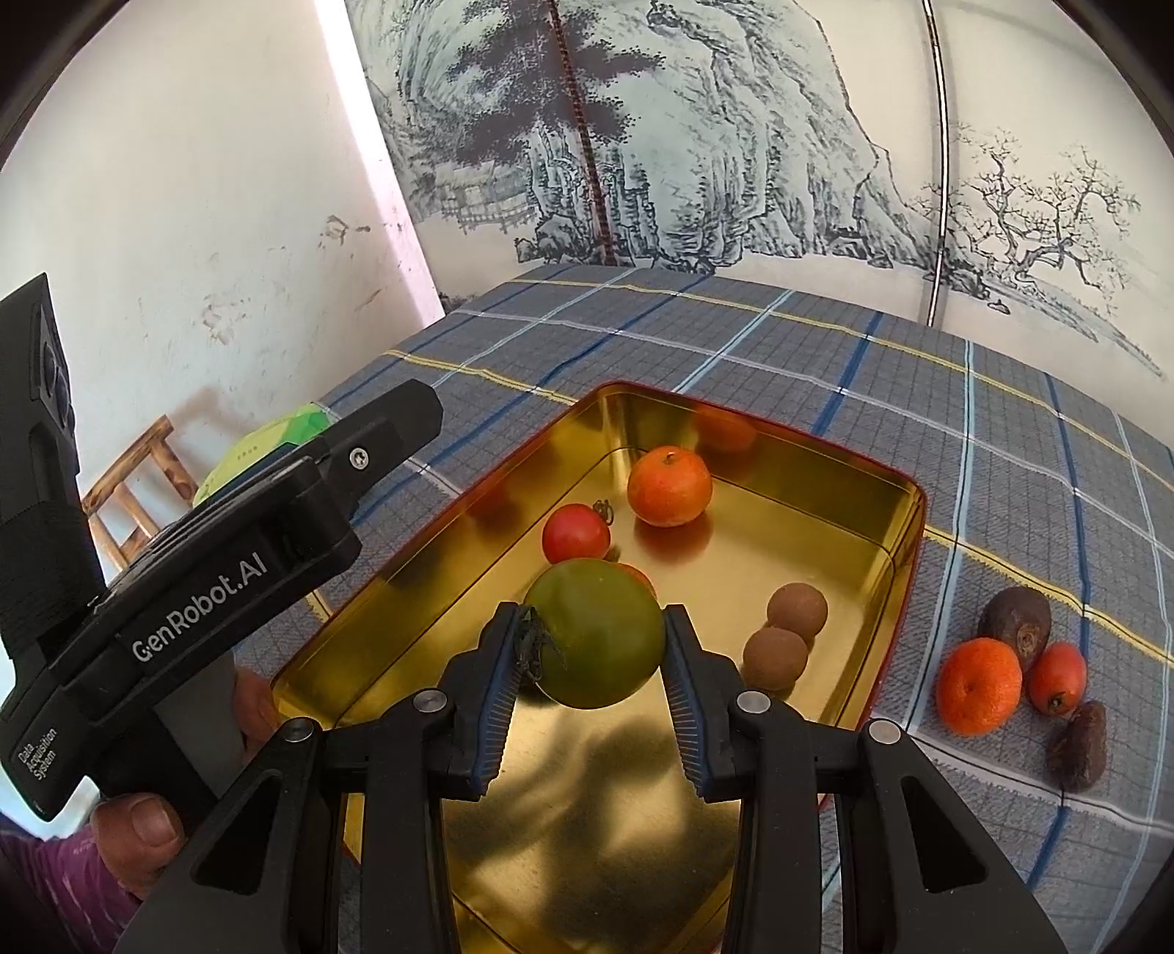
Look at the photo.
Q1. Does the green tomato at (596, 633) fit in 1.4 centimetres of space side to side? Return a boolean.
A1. False

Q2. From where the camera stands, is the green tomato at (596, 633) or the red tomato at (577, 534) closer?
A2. The green tomato.

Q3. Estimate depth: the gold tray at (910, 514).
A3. 15.8 centimetres.

